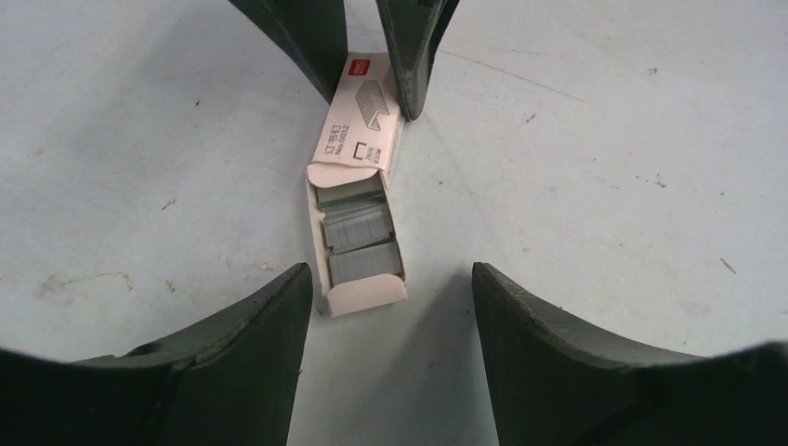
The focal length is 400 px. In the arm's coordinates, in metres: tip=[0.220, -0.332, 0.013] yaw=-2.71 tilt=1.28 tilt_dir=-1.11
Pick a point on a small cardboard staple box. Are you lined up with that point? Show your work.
Small cardboard staple box: pixel (348, 181)
Where the gripper would land if lowered vertically: (392, 272)
Gap right in the image ≈ -0.016 m
Gap up in the image ≈ 0.035 m
Image right, in the arm's axes = (cos(yaw), sin(yaw)) = (cos(-2.71), sin(-2.71)) = (-0.908, -0.418)
Image up, in the arm's axes = (-sin(yaw), cos(yaw)) = (0.418, -0.908)
Move = gap right × image right + gap up × image up = -0.016 × (-0.908, -0.418) + 0.035 × (0.418, -0.908) = (0.029, -0.025) m
Goal = tip + move = (0.220, -0.332) + (0.029, -0.025) = (0.249, -0.357) m
Length of the move = √(0.029² + (-0.025)²) = 0.038 m
Lined up (within 0.02 m)? 0.038 ≥ 0.02, so no
